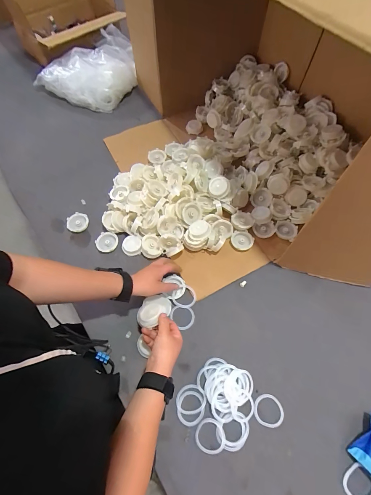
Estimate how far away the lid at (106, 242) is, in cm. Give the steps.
Endpoints: (94, 242), (118, 242)
True size: about 6.3 cm
Apparent size = 118 - 94 = 24 px
Focal length: about 250 px
Distance from the camera = focal length * true size / apparent size = 250 * 6.3 / 24 = 65.6 cm
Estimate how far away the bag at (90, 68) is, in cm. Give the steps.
Endpoints: (34, 85), (120, 30)
True size: about 38.4 cm
Apparent size = sqrt((120 - 34)^2 + (85 - 30)^2) = 102 px
Distance from the camera = focal length * true size / apparent size = 250 * 38.4 / 102 = 94.1 cm
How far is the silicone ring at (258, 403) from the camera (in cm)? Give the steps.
Endpoints: (268, 393), (268, 428)
True size: about 6.9 cm
Apparent size = 428 - 393 = 35 px
Distance from the camera = focal length * true size / apparent size = 250 * 6.9 / 35 = 49.3 cm
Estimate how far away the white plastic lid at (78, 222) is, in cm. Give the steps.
Endpoints: (66, 222), (89, 222)
True size: about 6.4 cm
Apparent size = 89 - 66 = 23 px
Distance from the camera = focal length * true size / apparent size = 250 * 6.4 / 23 = 69.6 cm
